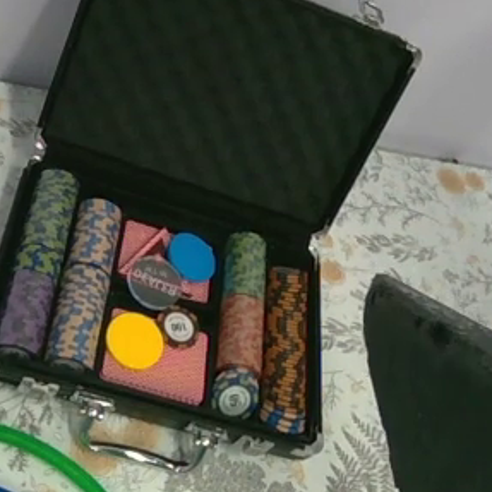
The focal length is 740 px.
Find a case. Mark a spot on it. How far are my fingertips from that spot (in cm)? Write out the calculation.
Where the fingertips would meet: pixel (136, 287), depth ≈ 14.9 cm
Case: pixel (227, 88), depth ≈ 66.6 cm
Ahead = object depth - fingertip depth = 66.6 - 14.9 = 51.7 cm
Right of the fingertips ≈ 7.4 cm
Down from the fingertips ≈ -11.5 cm
Total distance = sqrt(ahead^2 + right^2 + down^2) = sqrt(51.7^2 + 7.4^2 + (-11.5)^2) = 53.5 cm
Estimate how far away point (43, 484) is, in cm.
55.1
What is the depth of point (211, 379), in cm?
62.5
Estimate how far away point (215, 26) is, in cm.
63.9
